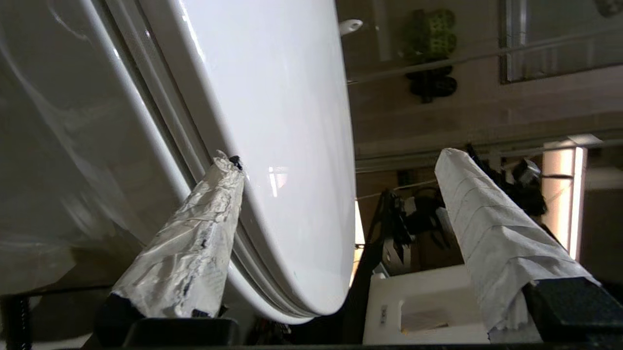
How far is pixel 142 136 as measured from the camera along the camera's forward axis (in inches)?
7.27

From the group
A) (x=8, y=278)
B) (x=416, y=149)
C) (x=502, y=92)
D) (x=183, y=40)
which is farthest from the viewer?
(x=502, y=92)

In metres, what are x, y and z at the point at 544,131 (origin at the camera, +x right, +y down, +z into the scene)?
(0.913, -0.191, 1.221)

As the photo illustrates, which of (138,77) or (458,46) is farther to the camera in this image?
(458,46)

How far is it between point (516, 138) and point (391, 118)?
0.752 m

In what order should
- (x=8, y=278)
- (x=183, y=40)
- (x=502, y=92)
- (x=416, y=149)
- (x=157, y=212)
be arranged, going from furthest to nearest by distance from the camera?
(x=502, y=92)
(x=416, y=149)
(x=8, y=278)
(x=157, y=212)
(x=183, y=40)

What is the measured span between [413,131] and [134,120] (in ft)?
6.101

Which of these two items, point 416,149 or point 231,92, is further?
point 416,149

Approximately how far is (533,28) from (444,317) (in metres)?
1.707

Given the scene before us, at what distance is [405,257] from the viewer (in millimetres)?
744

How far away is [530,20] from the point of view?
1.540 m

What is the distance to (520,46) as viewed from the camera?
1.548 metres

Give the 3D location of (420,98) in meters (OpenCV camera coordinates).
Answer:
(0.622, -0.469, 1.805)

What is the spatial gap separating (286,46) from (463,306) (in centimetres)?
43.9

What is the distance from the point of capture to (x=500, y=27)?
1.574 m

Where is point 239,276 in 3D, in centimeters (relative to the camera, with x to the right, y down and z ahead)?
(-5.7, 7.6, 24.9)

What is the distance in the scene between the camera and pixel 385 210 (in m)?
0.748

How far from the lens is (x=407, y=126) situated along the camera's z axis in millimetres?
1881

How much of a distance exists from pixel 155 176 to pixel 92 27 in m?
0.088

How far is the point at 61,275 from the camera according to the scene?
50.2 cm

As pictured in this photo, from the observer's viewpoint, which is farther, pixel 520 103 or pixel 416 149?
pixel 520 103

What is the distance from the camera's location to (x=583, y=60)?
1574mm

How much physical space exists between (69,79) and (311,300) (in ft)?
0.814
